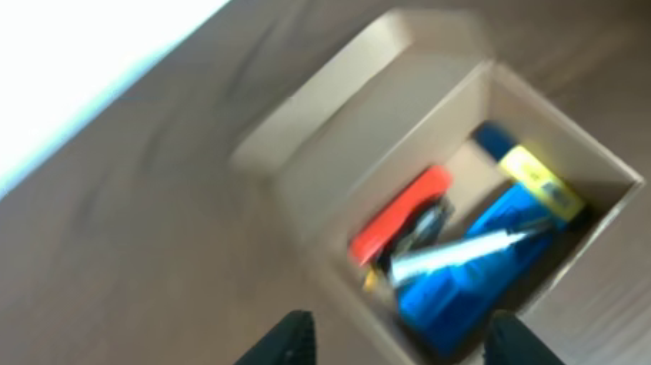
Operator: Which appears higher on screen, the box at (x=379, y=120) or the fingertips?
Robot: The box at (x=379, y=120) is higher in the photo.
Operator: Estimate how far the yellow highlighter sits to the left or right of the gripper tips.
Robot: Close to 103 mm to the right.
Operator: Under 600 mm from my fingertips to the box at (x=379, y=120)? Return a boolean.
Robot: True
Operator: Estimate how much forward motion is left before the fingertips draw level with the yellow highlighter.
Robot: 289 mm or so.
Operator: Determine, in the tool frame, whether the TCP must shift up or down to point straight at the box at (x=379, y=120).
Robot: Shift down.
